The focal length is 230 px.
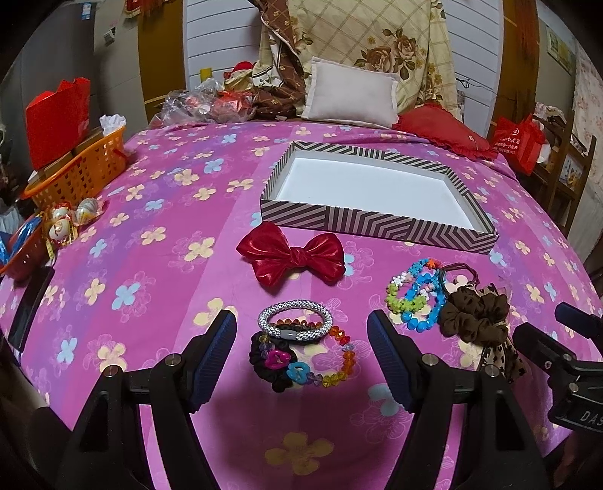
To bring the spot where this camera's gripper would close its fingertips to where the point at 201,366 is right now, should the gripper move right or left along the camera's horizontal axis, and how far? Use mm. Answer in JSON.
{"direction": "left", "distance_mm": 36}

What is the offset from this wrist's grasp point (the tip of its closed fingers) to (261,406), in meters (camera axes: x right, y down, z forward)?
(-0.029, 0.078, 0.011)

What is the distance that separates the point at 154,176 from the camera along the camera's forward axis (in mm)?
408

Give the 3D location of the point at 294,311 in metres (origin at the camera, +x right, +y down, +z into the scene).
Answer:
(-0.006, 0.052, 0.202)

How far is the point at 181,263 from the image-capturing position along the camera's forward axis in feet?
0.781

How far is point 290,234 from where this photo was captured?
27.4cm

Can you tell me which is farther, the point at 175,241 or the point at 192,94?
the point at 192,94

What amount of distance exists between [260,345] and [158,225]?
24.2 cm

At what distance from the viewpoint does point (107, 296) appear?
19.7 centimetres

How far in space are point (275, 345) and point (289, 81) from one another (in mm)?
1016

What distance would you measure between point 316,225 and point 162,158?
0.471 m

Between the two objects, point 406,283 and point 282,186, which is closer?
point 406,283

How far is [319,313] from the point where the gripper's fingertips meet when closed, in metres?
0.069

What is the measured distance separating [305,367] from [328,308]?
61mm

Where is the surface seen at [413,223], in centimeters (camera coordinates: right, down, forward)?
(13.0, -3.5, 24.5)

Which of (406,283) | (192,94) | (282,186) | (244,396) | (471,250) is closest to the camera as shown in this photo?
(244,396)

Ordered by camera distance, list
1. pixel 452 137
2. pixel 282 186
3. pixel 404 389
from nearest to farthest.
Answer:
pixel 404 389, pixel 282 186, pixel 452 137

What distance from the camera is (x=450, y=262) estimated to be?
0.810 feet

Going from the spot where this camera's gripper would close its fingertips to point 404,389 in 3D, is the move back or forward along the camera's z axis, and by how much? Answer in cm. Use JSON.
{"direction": "back", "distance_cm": 6.5}

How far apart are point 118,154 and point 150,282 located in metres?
0.449

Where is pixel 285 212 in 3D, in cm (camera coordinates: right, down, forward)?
(-1.9, -4.8, 26.5)

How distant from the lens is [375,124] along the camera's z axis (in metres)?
0.800

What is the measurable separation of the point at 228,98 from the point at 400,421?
1.087 metres

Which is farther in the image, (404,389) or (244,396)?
(244,396)

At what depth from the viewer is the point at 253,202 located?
0.324 metres

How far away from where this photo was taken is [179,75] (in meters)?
0.869

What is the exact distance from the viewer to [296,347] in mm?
177
